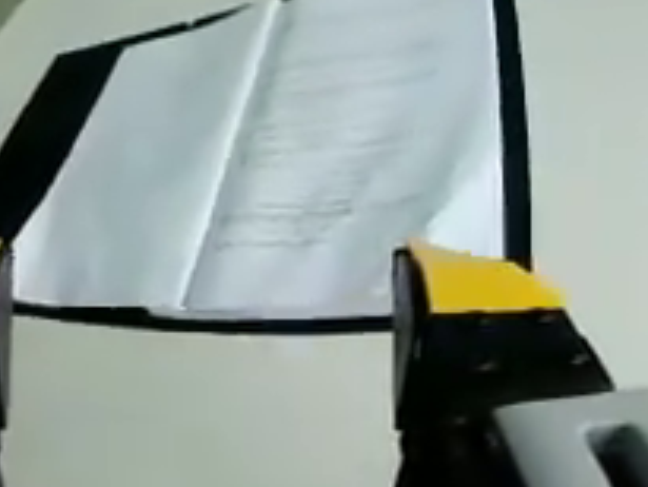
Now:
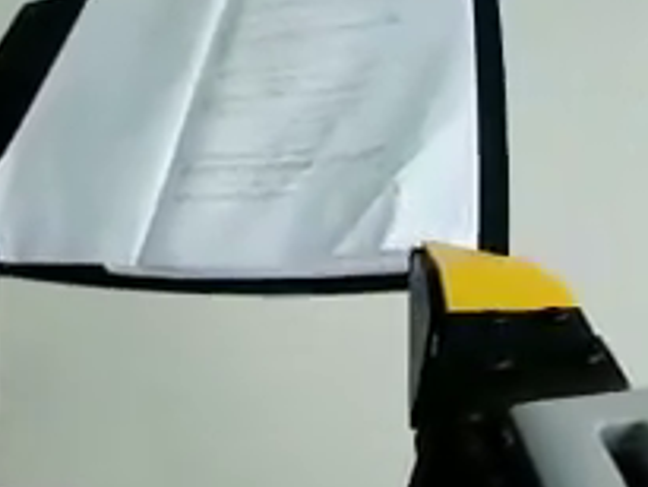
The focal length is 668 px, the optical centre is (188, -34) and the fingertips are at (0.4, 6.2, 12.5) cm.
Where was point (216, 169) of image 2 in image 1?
[256, 217]
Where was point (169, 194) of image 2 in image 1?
[210, 241]
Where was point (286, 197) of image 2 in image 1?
[325, 244]
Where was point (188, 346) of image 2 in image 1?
[229, 384]
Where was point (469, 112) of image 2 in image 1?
[495, 163]
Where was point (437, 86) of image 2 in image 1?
[467, 139]
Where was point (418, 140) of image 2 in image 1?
[449, 190]
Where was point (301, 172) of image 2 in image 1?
[340, 220]
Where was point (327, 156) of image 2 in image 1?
[364, 205]
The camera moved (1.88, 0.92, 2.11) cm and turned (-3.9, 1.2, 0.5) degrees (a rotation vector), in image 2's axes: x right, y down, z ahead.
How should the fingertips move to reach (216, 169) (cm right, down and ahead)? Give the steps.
In image 1: (256, 217)
Lens distortion: too large to triangulate
Estimated depth: about 37.8 cm
Right of the camera: about 1.6 cm
Down from the camera: about 11.8 cm
Offset = (right, down, depth) - fingertips = (1.6, 11.8, 37.8) - (0.4, 6.2, 12.5) = (1.2, 5.6, 25.3) cm
Would closing now pinch that exact spot? no
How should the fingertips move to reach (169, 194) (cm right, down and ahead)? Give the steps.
In image 1: (210, 241)
Lens distortion: too large to triangulate
Estimated depth: about 38.3 cm
Right of the camera: about -1.2 cm
Down from the camera: about 13.6 cm
Offset = (right, down, depth) - fingertips = (-1.2, 13.6, 38.3) - (0.4, 6.2, 12.5) = (-1.6, 7.4, 25.8) cm
Would closing now pinch that exact spot? no
